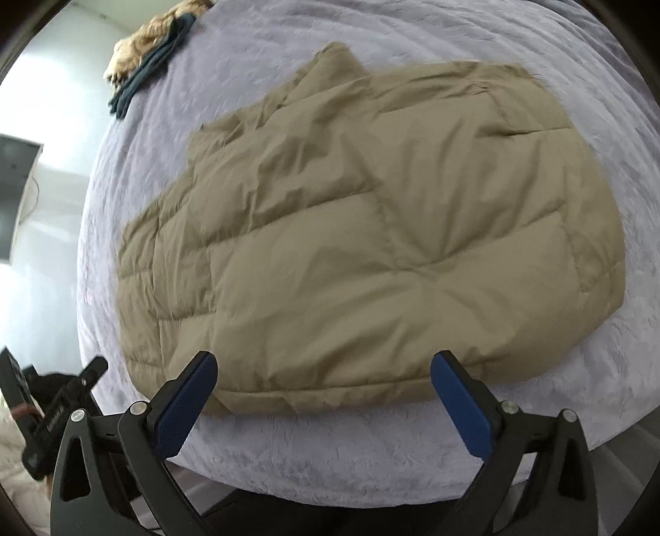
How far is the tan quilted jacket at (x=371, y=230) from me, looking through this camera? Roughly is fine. The camera is 16 cm from the tan quilted jacket at (x=371, y=230).
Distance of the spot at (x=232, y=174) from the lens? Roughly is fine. Roughly 19 cm from the viewpoint.
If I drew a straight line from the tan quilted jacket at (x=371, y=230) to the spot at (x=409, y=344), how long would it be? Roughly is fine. Looks like 8 cm.
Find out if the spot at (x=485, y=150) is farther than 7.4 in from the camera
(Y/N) N.
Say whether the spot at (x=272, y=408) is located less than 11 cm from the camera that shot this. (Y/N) N.
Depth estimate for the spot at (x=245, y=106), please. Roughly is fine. Roughly 32 cm.
